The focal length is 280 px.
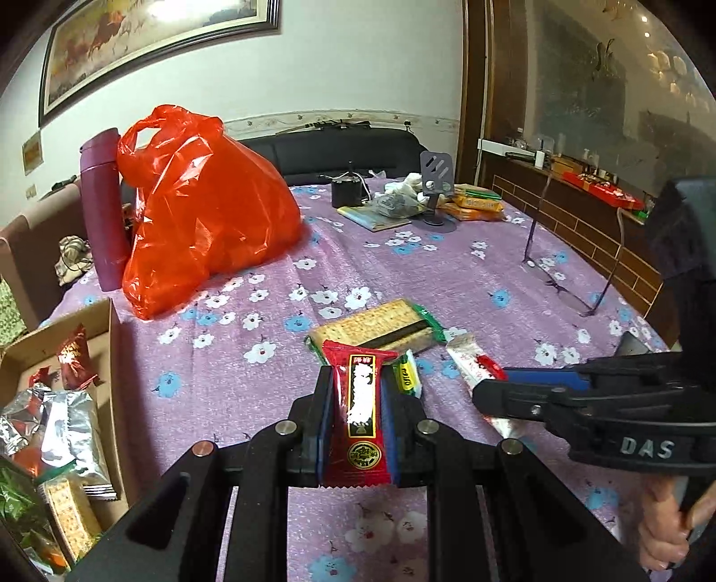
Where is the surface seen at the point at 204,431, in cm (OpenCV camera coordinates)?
(-10.6, 9.0, 15.4)

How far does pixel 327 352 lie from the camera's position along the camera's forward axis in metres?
0.122

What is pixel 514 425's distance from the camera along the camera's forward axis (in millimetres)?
126

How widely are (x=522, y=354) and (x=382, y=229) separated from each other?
28.0 centimetres

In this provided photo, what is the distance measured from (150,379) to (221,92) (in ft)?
5.516

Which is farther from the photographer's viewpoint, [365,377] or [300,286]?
[300,286]

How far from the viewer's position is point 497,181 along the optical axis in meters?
1.172

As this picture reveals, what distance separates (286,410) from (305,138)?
58.89 inches

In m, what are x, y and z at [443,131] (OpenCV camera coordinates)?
(0.591, -1.156, 1.555)

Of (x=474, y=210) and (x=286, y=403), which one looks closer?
(x=286, y=403)

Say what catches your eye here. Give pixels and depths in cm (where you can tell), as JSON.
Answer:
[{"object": "cardboard box", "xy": [114, 358]}, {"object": "red snack packet", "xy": [359, 417], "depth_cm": 10.1}, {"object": "phone stand", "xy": [435, 179], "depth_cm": 40.7}, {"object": "purple flask", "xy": [103, 211]}, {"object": "red plastic bag", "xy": [202, 233], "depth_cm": 25.8}, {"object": "purple flowered tablecloth", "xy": [448, 278], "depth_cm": 30.8}]

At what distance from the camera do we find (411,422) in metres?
0.084

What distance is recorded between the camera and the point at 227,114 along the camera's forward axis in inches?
47.15

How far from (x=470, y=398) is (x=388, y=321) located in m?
0.090

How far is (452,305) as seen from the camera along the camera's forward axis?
270 mm

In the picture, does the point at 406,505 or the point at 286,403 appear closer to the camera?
the point at 406,505

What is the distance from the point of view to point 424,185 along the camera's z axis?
0.408 metres

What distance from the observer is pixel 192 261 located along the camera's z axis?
0.849ft
